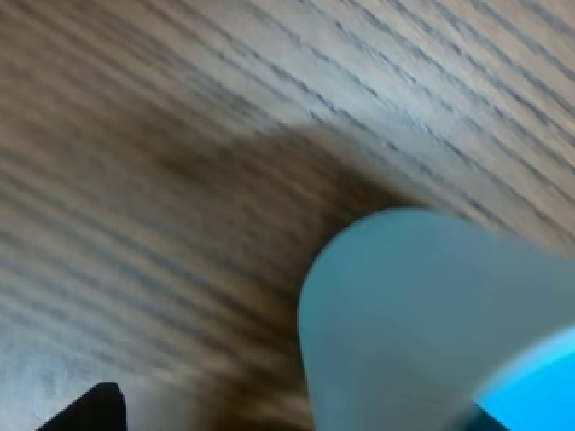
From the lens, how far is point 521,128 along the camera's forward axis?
0.499ft

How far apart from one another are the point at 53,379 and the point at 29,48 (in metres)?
0.085

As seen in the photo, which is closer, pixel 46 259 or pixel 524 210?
pixel 46 259

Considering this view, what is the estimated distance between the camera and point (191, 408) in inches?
6.23

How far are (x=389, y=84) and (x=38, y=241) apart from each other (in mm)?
97

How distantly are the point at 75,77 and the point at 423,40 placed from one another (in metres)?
0.085

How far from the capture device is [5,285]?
138 millimetres

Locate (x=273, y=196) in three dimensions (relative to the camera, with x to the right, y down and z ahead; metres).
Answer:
(-0.004, -0.005, 0.144)

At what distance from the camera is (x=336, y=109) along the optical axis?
0.462 ft

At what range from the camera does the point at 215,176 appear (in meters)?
0.140

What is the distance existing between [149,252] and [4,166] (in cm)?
4.0

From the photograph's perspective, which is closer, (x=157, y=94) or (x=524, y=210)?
(x=157, y=94)

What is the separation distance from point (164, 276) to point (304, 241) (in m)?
0.038

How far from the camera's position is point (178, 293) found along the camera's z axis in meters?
0.147

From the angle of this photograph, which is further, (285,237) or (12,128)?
(285,237)

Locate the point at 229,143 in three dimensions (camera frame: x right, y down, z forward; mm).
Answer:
(-14, -18, 138)

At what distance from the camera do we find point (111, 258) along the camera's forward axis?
14.1 centimetres

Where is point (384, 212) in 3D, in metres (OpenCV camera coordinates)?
(0.026, -0.001, 0.150)

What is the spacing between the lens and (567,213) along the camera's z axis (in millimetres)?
163

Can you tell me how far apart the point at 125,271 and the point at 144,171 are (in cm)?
2.7

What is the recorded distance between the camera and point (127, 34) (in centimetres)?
12.7
